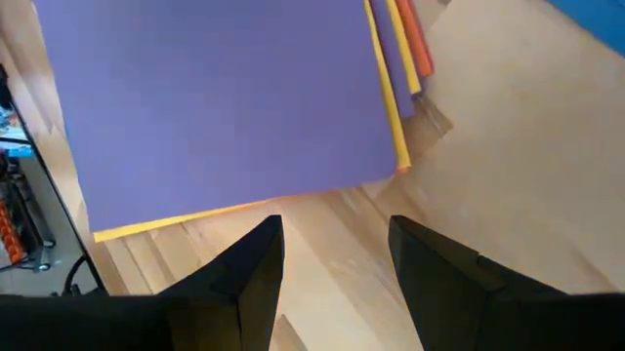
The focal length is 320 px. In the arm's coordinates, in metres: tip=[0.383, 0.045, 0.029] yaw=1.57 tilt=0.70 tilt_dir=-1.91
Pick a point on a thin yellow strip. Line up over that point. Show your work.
Thin yellow strip: pixel (387, 88)
Where the gripper would land: (383, 212)
Gap right in the picture ≈ 0.002 m
Gap up in the picture ≈ 0.050 m
Picture right, in the arm's axes = (cos(yaw), sin(yaw)) = (cos(1.57), sin(1.57)) = (0.001, 1.000)
Picture up, in the arm's axes = (-sin(yaw), cos(yaw)) = (-1.000, 0.001)
Move = gap right · picture right + gap up · picture up = 0.002 · (0.001, 1.000) + 0.050 · (-1.000, 0.001) = (-0.050, 0.002) m
Goal = tip + move = (0.383, 0.045) + (-0.050, 0.002) = (0.333, 0.047) m
Distance to move = √((-0.050)² + 0.002²) = 0.050 m
Already lined up (within 0.02 m)? 0.050 ≥ 0.02, so no
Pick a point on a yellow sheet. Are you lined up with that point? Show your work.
Yellow sheet: pixel (404, 162)
Where the gripper would land: (383, 212)
Gap right in the picture ≈ 0.010 m
Gap up in the picture ≈ 0.022 m
Picture right, in the arm's axes = (cos(yaw), sin(yaw)) = (cos(1.57), sin(1.57)) = (0.001, 1.000)
Picture up, in the arm's axes = (-sin(yaw), cos(yaw)) = (-1.000, 0.001)
Move = gap right · picture right + gap up · picture up = 0.010 · (0.001, 1.000) + 0.022 · (-1.000, 0.001) = (-0.022, 0.010) m
Goal = tip + move = (0.383, 0.045) + (-0.022, 0.010) = (0.361, 0.055) m
Distance to move = √((-0.022)² + 0.010²) = 0.024 m
Lined up (within 0.02 m)? 0.024 ≥ 0.02, so no
